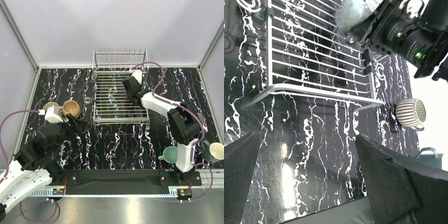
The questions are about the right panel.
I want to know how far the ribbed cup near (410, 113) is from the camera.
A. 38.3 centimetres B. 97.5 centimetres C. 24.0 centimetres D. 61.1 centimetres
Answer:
D
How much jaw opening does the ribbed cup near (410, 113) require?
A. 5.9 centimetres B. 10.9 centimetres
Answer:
B
